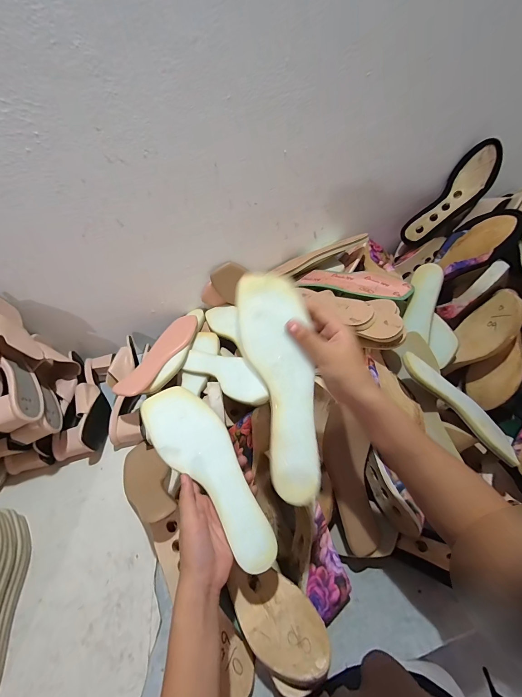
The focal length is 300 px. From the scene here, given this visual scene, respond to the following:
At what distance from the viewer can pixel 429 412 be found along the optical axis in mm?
462

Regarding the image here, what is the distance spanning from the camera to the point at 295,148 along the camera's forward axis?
521mm

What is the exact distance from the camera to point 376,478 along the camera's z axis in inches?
18.80

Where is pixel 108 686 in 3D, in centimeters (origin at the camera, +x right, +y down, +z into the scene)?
(-20.3, 45.0, 40.0)

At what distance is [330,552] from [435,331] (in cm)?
39.2

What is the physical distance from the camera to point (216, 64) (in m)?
0.417

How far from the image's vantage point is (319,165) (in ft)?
1.836

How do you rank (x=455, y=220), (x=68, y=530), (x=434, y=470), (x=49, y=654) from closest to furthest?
(x=434, y=470)
(x=49, y=654)
(x=68, y=530)
(x=455, y=220)

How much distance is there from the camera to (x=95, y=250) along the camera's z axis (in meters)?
0.554

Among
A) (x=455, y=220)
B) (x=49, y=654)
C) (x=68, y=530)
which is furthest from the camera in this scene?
(x=455, y=220)

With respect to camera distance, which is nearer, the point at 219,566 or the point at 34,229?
the point at 219,566

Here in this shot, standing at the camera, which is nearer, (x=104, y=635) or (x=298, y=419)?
(x=298, y=419)

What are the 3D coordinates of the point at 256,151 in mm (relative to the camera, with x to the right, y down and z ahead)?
(-8, -335, 509)

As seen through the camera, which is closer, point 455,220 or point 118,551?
point 118,551

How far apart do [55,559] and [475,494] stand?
617mm

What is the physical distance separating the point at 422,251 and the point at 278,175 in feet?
1.155

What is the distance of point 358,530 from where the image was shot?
447mm

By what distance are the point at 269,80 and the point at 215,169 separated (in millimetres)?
146

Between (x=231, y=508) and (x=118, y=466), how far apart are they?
0.327 m

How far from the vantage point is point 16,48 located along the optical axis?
1.146 feet

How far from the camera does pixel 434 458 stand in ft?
1.013

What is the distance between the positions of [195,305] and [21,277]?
1.076ft

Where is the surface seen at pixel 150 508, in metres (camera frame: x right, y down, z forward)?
(-0.192, 0.277, 0.520)
